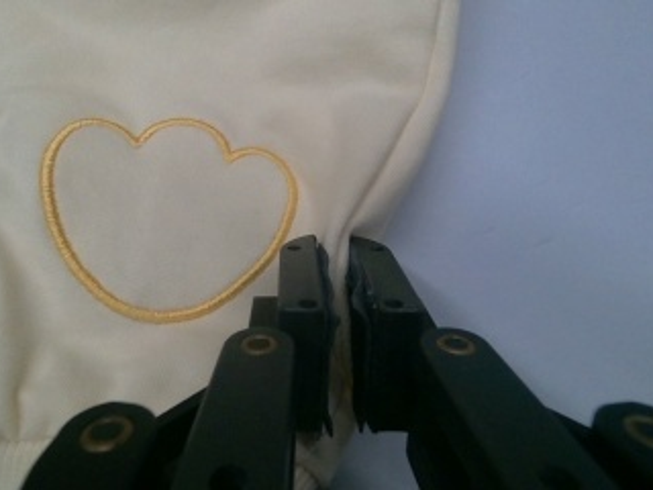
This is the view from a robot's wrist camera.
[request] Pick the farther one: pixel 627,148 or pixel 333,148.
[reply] Pixel 627,148.
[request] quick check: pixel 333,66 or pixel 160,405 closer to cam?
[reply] Pixel 160,405.
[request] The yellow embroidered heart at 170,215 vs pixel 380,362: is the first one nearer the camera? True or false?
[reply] False.
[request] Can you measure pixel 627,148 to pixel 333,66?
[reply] 9.1 cm.
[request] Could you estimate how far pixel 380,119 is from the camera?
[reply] 10.4 cm.
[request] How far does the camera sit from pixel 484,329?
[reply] 11.5 cm.
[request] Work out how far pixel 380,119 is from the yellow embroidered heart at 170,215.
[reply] 5.3 cm.
